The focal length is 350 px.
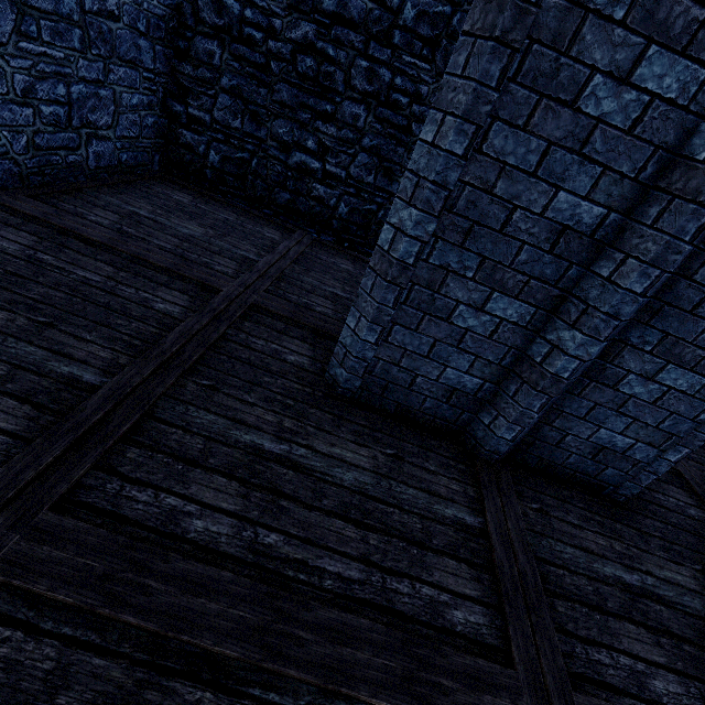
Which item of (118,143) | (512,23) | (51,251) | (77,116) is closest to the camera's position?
(512,23)

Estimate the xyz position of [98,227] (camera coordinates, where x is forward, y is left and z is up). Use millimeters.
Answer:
(4180, 3011, 1482)

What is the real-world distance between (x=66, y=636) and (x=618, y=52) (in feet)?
12.7

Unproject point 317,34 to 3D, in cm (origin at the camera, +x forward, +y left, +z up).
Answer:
(575, 57, 518)

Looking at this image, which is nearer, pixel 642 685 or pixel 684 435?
pixel 642 685

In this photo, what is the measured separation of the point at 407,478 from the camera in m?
2.82

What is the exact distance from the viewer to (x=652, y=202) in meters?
2.17

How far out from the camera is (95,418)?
89.0 inches

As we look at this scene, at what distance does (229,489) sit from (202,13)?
24.0 feet

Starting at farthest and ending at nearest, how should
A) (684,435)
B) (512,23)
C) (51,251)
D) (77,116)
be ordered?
(77,116) > (51,251) > (684,435) > (512,23)

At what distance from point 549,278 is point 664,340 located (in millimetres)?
1042

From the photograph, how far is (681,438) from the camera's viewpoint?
3.08 m

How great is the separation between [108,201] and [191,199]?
1.42 metres

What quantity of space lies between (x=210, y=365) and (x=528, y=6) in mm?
3145

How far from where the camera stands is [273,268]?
500cm

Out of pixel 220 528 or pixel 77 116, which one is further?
pixel 77 116

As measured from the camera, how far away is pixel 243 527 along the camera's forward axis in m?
2.09

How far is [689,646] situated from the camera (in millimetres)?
2494

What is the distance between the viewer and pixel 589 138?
2.10m

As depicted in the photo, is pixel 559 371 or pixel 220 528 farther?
pixel 559 371

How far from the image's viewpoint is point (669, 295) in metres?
2.49

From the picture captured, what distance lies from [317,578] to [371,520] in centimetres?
54

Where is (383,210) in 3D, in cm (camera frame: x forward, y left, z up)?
(691, -62, 278)
